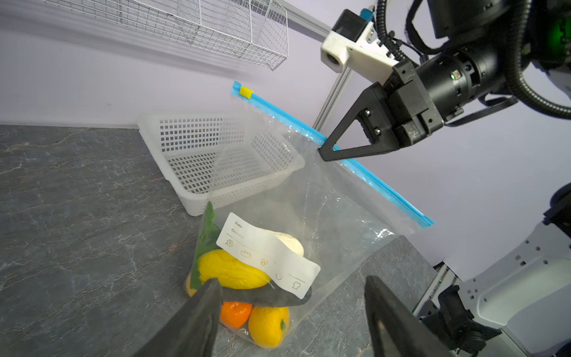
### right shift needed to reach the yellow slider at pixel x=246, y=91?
No

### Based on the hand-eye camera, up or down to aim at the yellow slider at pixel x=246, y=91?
Up

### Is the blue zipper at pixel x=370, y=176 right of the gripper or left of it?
Right

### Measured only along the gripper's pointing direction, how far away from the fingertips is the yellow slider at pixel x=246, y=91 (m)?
~0.170 m

